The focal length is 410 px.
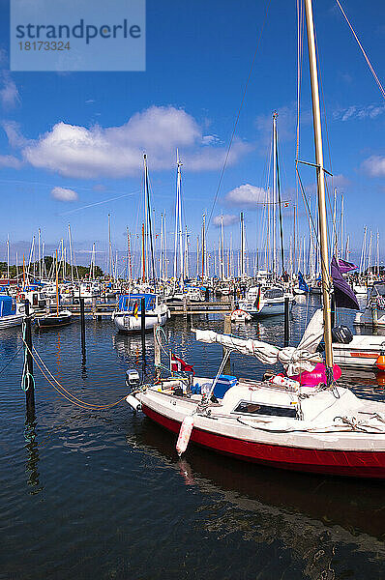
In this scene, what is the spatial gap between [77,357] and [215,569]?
21926 millimetres

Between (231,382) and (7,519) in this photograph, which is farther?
(231,382)

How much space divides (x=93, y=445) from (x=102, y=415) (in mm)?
2711

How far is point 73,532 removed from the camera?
938cm

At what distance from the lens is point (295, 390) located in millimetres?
14219

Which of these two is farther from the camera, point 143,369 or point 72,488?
point 143,369

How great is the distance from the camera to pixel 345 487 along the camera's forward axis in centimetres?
1108

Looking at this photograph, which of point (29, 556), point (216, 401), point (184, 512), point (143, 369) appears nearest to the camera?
point (29, 556)

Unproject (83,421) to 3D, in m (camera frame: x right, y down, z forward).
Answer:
(-4.25, 5.15, 15.98)

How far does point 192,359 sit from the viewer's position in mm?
27453

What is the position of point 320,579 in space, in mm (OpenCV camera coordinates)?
(2484, 5615, 7941)

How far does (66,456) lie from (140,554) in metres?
5.44

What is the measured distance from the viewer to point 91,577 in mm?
8016

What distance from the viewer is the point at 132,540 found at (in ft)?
29.7

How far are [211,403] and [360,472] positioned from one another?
480 centimetres

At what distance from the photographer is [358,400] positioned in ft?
43.0

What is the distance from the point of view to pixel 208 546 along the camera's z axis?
8.84 meters

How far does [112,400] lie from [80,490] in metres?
7.33

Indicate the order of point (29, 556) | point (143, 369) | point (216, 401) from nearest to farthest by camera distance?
point (29, 556), point (216, 401), point (143, 369)

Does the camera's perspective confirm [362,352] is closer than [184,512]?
No

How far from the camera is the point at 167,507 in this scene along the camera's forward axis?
409 inches

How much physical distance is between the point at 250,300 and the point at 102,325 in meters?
19.9

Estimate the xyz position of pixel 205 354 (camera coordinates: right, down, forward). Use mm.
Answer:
(925, 4558, 29031)
